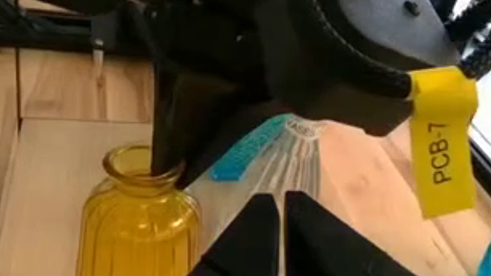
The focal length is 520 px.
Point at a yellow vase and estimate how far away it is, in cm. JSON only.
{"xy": [140, 254], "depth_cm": 23.8}
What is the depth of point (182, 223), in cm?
24.5
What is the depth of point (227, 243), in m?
0.079
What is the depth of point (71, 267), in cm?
33.6
